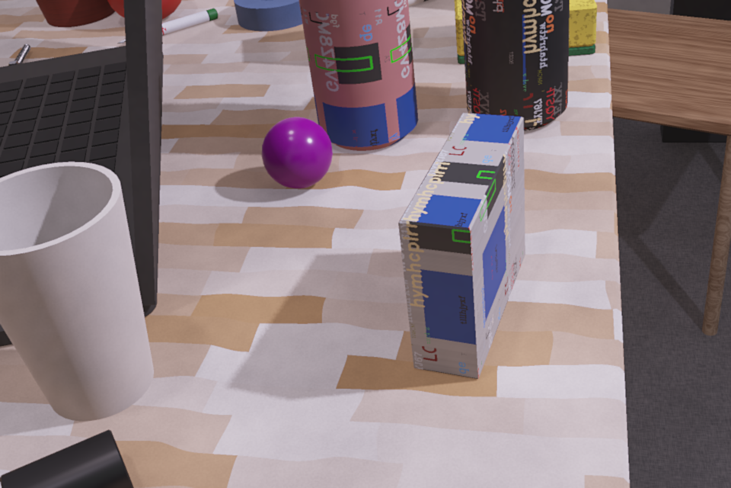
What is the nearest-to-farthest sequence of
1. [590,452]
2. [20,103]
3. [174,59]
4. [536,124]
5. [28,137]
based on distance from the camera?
1. [590,452]
2. [536,124]
3. [28,137]
4. [20,103]
5. [174,59]

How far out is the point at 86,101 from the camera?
2.024ft

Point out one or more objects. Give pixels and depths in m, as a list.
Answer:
- pen (186, 22): 0.741 m
- box (464, 243): 0.334 m

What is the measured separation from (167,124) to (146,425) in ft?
0.920

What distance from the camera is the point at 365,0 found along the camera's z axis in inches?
19.08

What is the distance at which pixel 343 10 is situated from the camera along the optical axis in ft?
1.598

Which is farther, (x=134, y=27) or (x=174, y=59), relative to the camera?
(x=174, y=59)

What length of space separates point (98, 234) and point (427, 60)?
1.188 feet

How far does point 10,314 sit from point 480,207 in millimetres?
181

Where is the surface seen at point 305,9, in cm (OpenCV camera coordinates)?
(-3.3, -13.0, 50.1)

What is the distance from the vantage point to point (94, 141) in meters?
0.564

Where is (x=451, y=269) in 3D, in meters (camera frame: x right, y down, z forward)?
(0.033, 0.010, 0.343)

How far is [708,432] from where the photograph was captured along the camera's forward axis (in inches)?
60.61

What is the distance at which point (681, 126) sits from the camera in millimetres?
1527

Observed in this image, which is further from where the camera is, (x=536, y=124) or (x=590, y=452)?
(x=536, y=124)

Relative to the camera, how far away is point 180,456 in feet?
1.168

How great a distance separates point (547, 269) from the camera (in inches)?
16.84

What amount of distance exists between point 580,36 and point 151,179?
342mm
